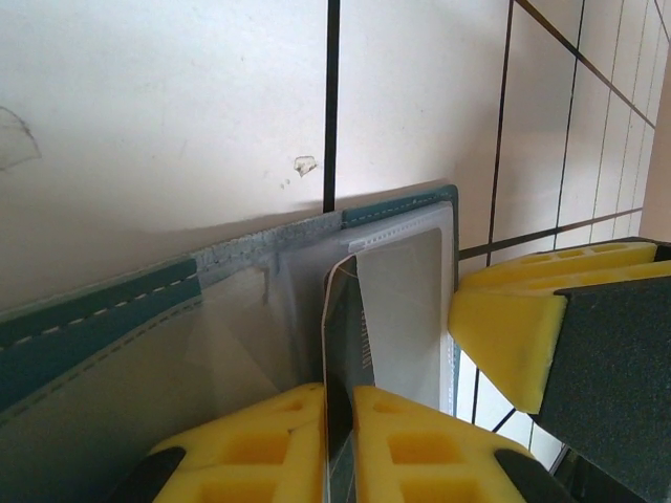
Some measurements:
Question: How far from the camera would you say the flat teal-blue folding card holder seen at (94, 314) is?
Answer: approximately 0.062 m

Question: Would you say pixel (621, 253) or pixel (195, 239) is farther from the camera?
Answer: pixel (621, 253)

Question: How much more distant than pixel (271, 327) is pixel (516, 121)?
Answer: approximately 0.091 m

